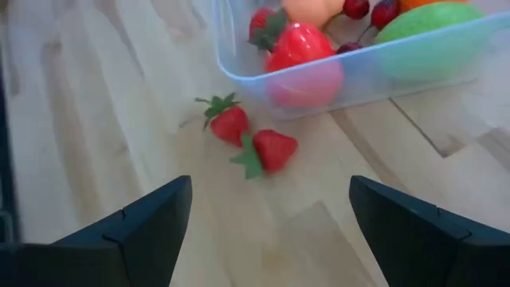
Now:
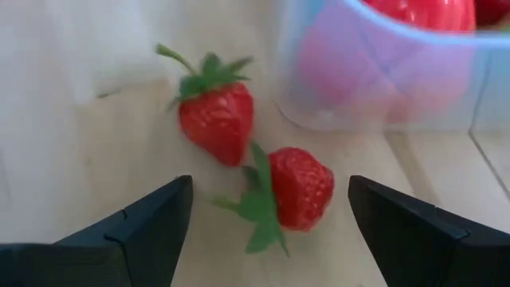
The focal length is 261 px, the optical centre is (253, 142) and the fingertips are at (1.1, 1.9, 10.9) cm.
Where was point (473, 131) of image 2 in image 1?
[392, 97]
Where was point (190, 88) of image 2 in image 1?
[211, 113]
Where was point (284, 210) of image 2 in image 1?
[265, 162]
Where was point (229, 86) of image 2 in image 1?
[230, 108]
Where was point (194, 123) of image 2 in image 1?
[217, 128]
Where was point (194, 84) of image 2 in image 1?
[212, 111]
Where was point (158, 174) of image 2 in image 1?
[209, 159]
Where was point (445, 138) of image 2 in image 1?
[371, 106]
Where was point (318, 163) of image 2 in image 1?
[281, 135]
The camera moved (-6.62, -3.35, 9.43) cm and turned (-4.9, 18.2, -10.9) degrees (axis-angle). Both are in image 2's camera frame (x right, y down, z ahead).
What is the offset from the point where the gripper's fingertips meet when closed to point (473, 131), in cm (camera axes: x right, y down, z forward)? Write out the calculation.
Same point in image 1: (392, 97)
Lens distortion: small
Corrected for the turn = (392, 97) rotated by (4.9, -18.2, 10.9) degrees = (307, 97)
Shift in x = 307 - 473 = -166 px
Pixels from centre = 307 - 253 = 54 px
Depth = (focal length · move right - pixels from centre · move ahead) / shift = (261 · (-6.62) - 54 · 9.43) / (-166) = (-1727.82 - 509.22) / (-166) = -2237.04 / (-166) = 13.5 cm
Right of the camera ≈ 11.6 cm
Down from the camera ≈ -0.6 cm
From the fingertips = (right, down, depth) - fingertips = (11.6, -0.6, 13.5) - (1.1, 1.9, 10.9) = (10.5, -2.5, 2.6) cm
Between the fingers? no
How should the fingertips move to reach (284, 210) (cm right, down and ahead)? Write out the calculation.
Same point in image 1: (265, 162)
Lens distortion: small
Corrected for the turn = (265, 162) rotated by (4.9, -18.2, 10.9) degrees = (179, 134)
Shift in x = 179 - 284 = -105 px
Pixels from centre = 179 - 253 = -74 px
Depth = (focal length · move right - pixels from centre · move ahead) / shift = (261 · (-6.62) - (-74) · 9.43) / (-105) = (-1727.82 - (-697.82)) / (-105) = -1030 / (-105) = 9.8 cm
Right of the camera = (x - centre x) · depth / focal length = (284 - 253) · 9.8 / 261 = 1.2 cm
Down from the camera = (y - centre y) · depth / focal length = (210 - 142) · 9.8 / 261 = 2.6 cm
From the fingertips = (right, down, depth) - fingertips = (1.2, 2.6, 9.8) - (1.1, 1.9, 10.9) = (0.1, 0.7, -1.1) cm
Between the fingers? yes
